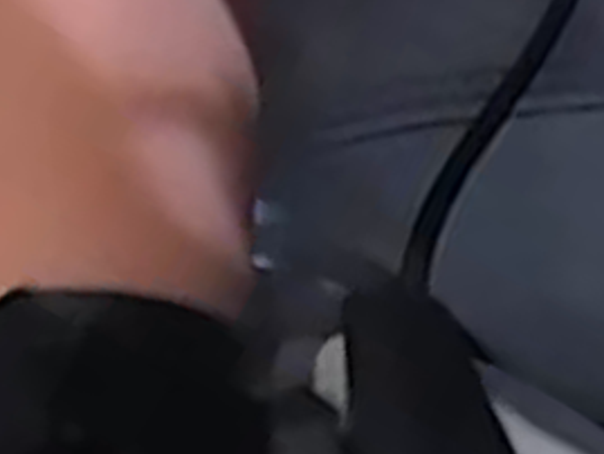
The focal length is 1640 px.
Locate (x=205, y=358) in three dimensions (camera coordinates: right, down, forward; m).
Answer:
(-0.012, 0.017, 0.219)

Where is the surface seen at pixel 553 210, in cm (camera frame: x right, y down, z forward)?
(5.0, -0.3, 32.4)

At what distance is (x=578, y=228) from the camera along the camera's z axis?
32.7cm

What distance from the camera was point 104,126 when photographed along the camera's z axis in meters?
0.236

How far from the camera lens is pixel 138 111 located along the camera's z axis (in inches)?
9.43

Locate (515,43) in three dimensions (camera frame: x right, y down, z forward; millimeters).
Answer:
(43, -37, 330)

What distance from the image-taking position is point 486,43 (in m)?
0.328

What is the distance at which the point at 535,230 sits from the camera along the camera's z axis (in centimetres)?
32.3

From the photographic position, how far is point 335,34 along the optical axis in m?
0.311

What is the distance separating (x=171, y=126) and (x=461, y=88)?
0.096 metres

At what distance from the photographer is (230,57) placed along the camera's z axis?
26.3 cm

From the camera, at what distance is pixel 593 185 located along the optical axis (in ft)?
1.075

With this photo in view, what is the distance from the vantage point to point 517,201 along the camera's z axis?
32.0cm
